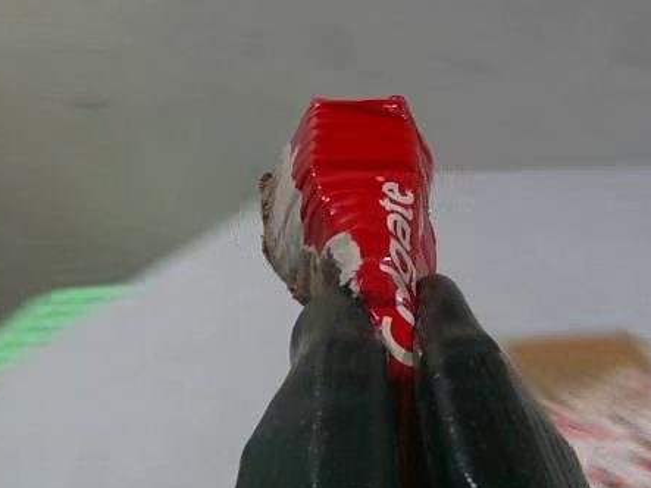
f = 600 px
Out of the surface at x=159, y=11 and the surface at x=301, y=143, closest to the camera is the surface at x=301, y=143.
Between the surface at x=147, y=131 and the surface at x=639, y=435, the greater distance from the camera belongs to the surface at x=147, y=131.
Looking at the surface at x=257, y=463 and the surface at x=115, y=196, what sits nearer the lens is the surface at x=257, y=463.
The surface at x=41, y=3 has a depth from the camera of 90.0 cm.
